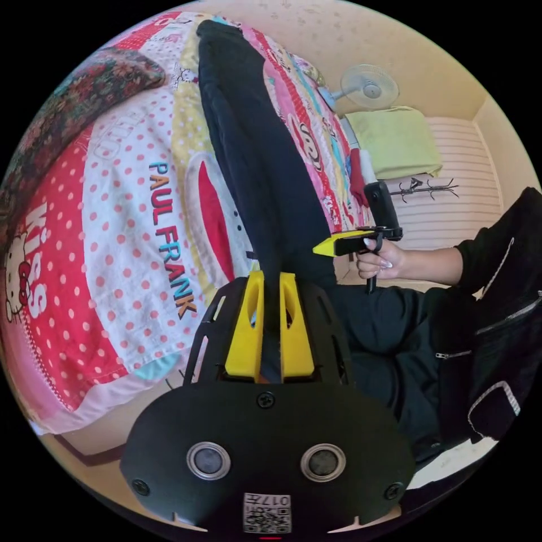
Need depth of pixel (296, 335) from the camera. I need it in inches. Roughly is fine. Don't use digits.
three inches
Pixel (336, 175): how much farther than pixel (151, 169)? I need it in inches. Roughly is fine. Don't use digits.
twenty inches
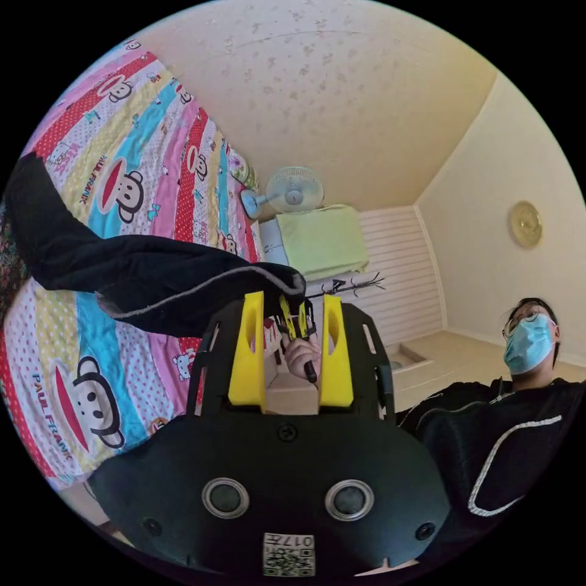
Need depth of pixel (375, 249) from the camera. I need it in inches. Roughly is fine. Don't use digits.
one hundred seven inches
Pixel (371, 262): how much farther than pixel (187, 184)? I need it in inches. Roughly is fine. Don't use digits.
eighty-two inches
